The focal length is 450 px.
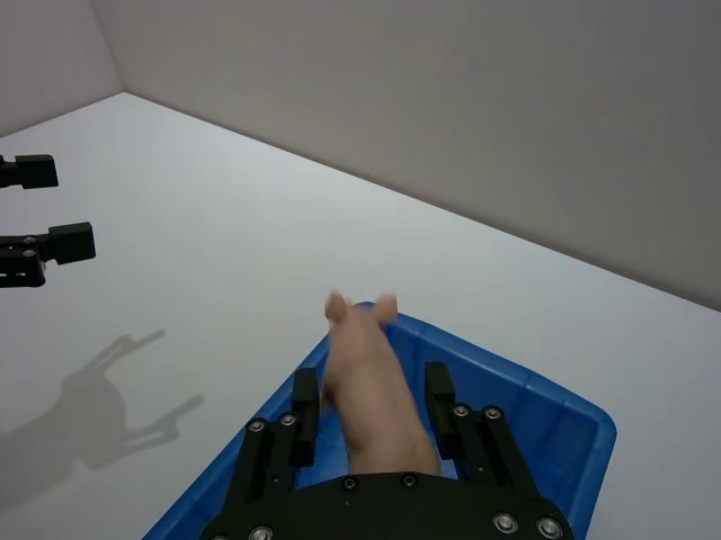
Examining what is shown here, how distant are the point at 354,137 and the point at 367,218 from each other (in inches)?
4.31

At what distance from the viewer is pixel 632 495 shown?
11.19 inches

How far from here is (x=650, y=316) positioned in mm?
386

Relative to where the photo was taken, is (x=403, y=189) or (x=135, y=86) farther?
(x=135, y=86)

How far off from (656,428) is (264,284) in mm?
346

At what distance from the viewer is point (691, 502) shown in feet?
0.918

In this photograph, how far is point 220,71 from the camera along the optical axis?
23.75 inches

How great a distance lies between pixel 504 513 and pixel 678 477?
0.272 m

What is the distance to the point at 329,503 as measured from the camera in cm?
10.6

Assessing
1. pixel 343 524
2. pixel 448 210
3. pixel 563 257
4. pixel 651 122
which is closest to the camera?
pixel 343 524

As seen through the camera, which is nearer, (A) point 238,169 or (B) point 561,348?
(B) point 561,348

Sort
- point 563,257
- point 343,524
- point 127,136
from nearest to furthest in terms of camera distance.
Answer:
point 343,524, point 563,257, point 127,136

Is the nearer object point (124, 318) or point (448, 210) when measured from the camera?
point (124, 318)

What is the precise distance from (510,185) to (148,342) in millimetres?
377

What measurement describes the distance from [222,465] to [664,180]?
15.34 inches

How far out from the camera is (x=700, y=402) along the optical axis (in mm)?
329

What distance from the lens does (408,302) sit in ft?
1.356

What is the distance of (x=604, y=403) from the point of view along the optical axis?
0.332m

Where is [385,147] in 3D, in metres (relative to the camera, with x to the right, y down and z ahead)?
(0.031, -0.142, 0.513)

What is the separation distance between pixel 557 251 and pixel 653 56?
196 mm

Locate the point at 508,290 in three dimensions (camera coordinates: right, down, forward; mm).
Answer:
(141, 19, 415)

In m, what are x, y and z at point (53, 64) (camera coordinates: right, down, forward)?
(-0.484, -0.327, 0.697)

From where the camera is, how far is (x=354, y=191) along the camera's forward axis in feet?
1.742
